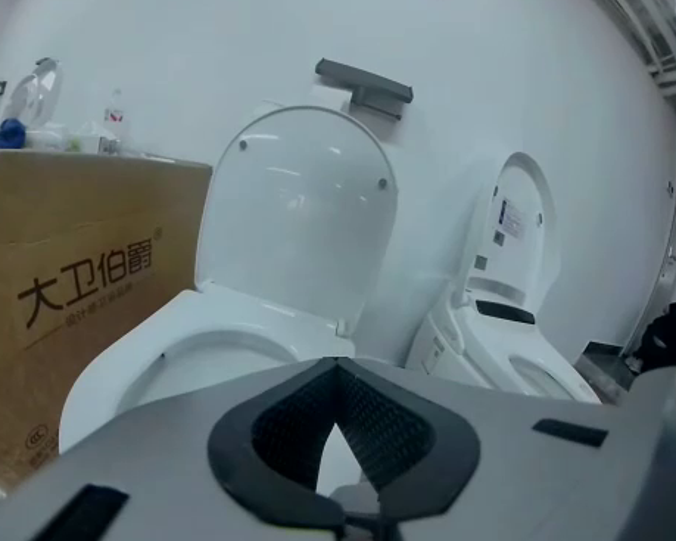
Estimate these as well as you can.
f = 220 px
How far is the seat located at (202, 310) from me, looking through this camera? ~0.370 m
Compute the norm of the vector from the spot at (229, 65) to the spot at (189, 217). ~0.528 m
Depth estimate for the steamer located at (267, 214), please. no steamer in view
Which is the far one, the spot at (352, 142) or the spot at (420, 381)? the spot at (352, 142)
